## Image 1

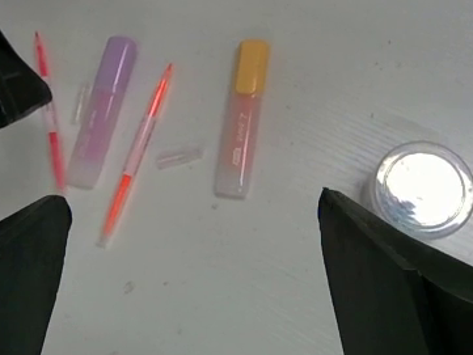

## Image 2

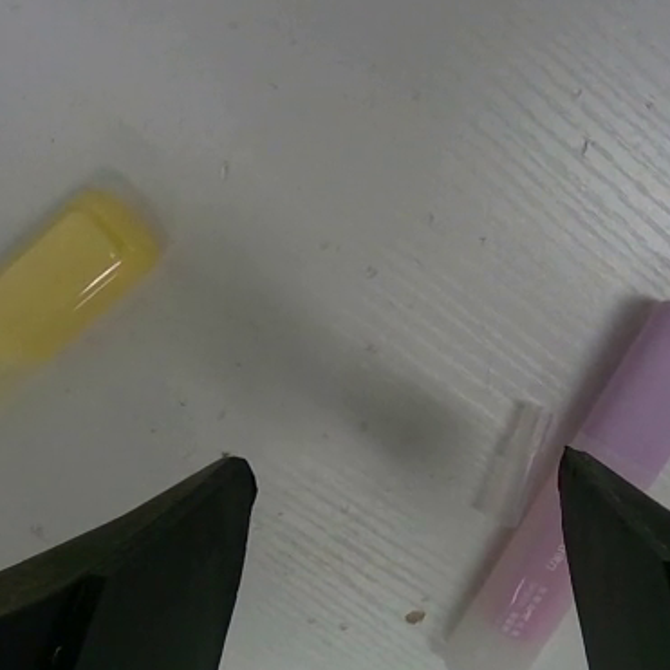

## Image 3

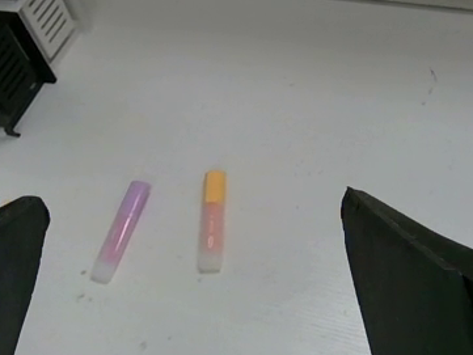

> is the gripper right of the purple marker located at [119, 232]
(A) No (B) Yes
B
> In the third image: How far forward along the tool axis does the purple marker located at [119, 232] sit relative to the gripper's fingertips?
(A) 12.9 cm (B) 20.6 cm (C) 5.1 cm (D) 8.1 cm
B
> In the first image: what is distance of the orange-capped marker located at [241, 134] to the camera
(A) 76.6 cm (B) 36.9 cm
B
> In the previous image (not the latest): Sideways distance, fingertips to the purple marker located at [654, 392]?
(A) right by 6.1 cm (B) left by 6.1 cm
A
